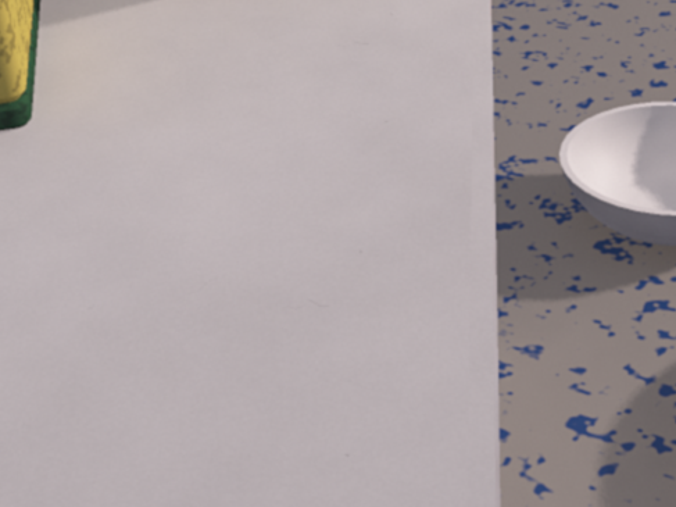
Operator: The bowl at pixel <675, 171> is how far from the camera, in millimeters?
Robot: 604 millimeters
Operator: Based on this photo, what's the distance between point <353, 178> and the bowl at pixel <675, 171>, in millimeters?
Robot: 353 millimeters
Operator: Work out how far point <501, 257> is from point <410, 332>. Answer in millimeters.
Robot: 338 millimeters
